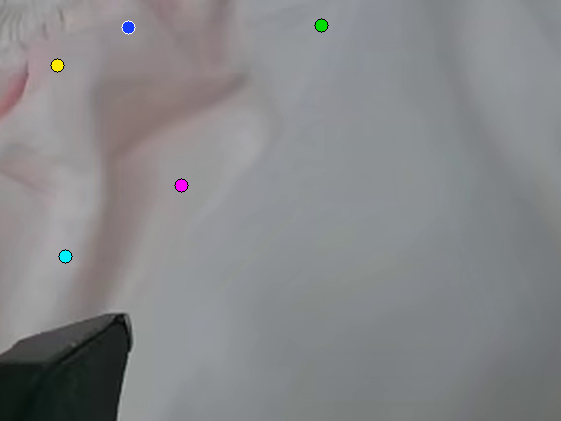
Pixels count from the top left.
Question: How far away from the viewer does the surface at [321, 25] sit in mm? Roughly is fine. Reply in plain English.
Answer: Its depth is about 190 millimetres.

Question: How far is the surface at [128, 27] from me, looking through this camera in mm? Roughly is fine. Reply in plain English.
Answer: It's roughly 196 millimetres from the lens.

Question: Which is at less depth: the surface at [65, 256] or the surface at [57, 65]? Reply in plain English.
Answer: That's the surface at [65, 256].

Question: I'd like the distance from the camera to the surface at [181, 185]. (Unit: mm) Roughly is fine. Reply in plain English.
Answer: The surface at [181, 185] sits about 177 millimetres away.

